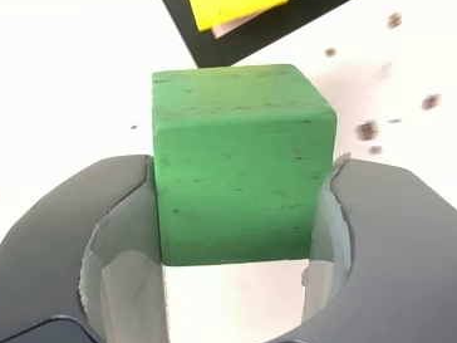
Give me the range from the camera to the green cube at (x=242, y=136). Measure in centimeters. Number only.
10.1
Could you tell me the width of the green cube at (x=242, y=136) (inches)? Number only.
1.5
